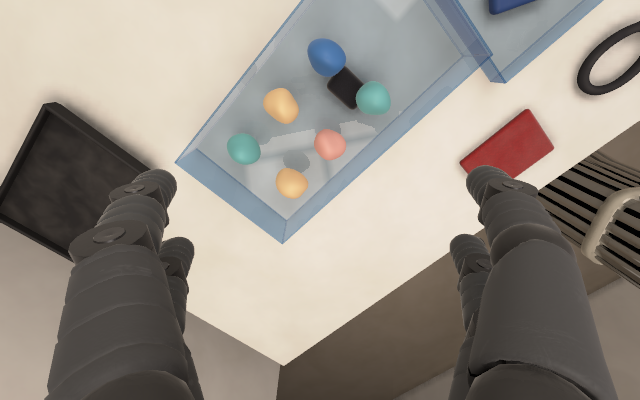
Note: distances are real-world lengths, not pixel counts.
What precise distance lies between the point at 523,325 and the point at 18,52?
0.738 m

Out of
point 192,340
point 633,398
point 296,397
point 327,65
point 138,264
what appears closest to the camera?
point 138,264

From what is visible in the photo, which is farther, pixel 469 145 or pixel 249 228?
pixel 249 228

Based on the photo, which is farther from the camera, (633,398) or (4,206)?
(633,398)

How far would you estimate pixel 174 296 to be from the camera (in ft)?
0.349

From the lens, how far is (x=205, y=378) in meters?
1.136

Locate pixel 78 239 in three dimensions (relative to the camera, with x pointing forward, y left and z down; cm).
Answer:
(7.2, 6.3, 1.0)

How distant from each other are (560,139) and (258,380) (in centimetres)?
144.9

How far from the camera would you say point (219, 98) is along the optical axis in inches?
19.75

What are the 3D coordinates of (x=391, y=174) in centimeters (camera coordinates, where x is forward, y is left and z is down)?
(57.1, -14.8, -5.3)

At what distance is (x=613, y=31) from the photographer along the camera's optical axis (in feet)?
1.513

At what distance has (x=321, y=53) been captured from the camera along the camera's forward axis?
0.384 metres

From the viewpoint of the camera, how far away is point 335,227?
2.057ft

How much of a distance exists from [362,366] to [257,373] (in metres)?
1.121

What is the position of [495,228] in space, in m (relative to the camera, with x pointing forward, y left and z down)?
(0.085, -0.054, 0.009)

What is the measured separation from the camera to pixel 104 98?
1.640 feet

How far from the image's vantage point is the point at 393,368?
2.146 m

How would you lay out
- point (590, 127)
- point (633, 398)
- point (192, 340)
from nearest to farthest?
1. point (590, 127)
2. point (192, 340)
3. point (633, 398)

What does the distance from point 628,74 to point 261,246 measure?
0.766m

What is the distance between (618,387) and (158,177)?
7.790 feet

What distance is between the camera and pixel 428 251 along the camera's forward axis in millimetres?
660

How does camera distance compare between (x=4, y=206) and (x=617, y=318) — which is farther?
(x=617, y=318)

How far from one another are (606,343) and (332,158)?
87.07 inches
